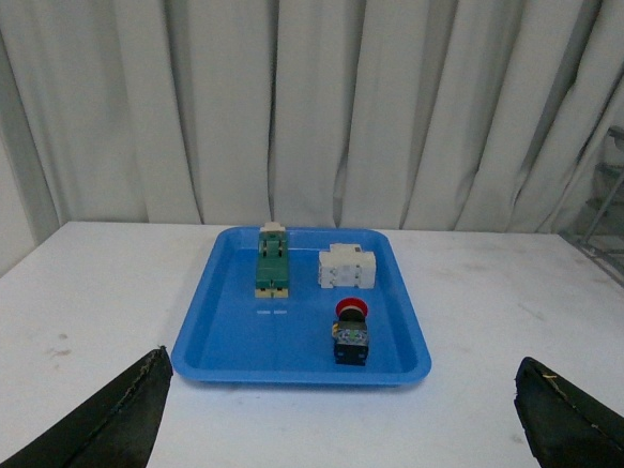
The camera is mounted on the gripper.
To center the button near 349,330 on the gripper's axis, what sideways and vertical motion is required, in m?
right: 0.048, down: 0.229

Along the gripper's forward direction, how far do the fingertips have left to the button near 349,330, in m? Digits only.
0.292

